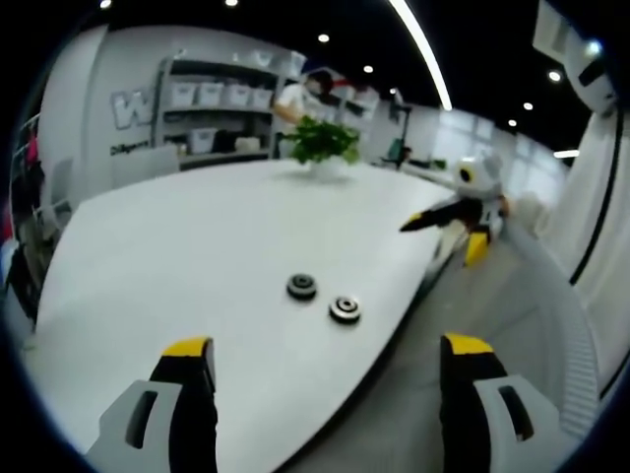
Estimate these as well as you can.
how wide is the small metal wheel at (300, 286), more than 9.4 cm?
no
Work out how far the potted plant at (320, 142) is from the camera's viewpoint. Use cm.
84.8 cm
Estimate depth: the small metal wheel at (300, 286). Use cm.
28.3 cm
